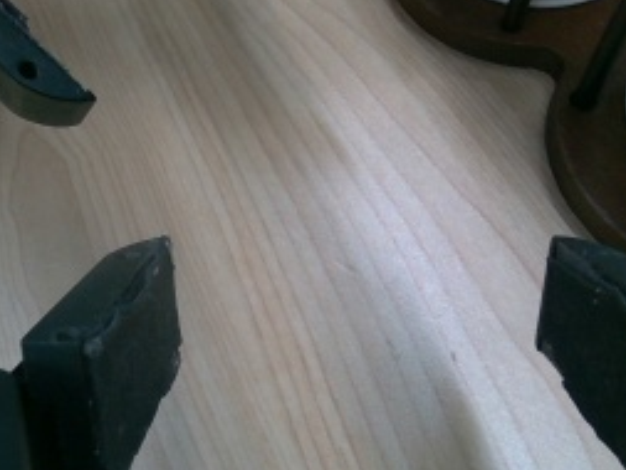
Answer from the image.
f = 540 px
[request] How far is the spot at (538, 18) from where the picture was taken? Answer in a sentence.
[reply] The estimated depth of the spot at (538, 18) from the camera is 7.2 inches.
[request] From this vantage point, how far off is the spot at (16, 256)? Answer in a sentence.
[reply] The camera's distance to the spot at (16, 256) comes out to 6.9 inches.
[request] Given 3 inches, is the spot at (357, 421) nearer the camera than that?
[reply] no
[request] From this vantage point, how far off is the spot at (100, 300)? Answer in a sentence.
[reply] In this image, the depth of the spot at (100, 300) is roughly 3.0 inches.
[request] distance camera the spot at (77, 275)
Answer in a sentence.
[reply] The camera sees the spot at (77, 275) at a depth of 6.7 inches.
